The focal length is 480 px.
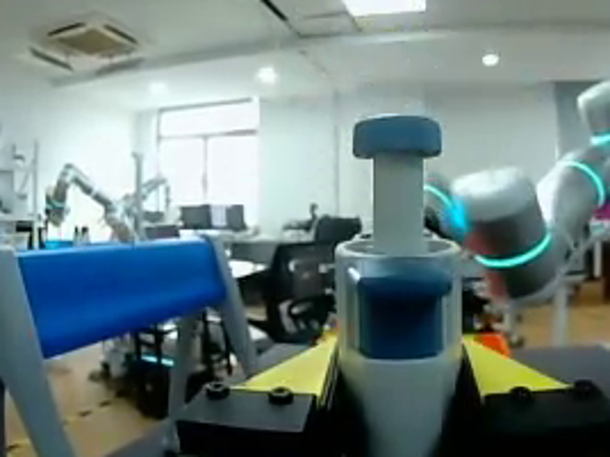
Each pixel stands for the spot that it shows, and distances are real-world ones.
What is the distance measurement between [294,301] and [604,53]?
157.96 inches

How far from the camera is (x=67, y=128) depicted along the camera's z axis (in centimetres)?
514.1

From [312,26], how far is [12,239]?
3.573 m

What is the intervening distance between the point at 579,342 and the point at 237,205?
4.255m

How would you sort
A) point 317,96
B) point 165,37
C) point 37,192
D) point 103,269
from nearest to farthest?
point 103,269
point 165,37
point 37,192
point 317,96

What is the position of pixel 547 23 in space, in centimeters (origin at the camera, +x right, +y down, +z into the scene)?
(205.2, -175.0, 350.7)

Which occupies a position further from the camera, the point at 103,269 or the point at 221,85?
the point at 221,85

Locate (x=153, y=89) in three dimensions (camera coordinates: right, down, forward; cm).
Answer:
(-186.2, -158.8, 544.8)

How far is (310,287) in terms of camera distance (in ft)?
7.660

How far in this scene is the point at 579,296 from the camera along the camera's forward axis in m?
4.531

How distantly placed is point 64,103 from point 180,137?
1753 millimetres

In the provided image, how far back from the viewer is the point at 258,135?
5.999 metres

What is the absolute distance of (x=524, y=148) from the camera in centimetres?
507.8

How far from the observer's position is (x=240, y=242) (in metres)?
5.779

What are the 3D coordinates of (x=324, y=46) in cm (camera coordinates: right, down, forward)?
(14.3, -163.4, 415.2)

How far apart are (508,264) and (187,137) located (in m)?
6.231

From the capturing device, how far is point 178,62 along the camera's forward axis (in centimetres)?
454.6

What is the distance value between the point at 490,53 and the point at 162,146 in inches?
175.10

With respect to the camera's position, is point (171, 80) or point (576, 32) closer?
point (576, 32)

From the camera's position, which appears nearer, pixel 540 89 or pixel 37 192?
pixel 37 192

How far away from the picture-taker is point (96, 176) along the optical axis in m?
5.606

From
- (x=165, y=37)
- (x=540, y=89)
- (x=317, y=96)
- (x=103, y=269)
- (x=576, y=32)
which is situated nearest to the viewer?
(x=103, y=269)

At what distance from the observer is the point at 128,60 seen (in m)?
4.584
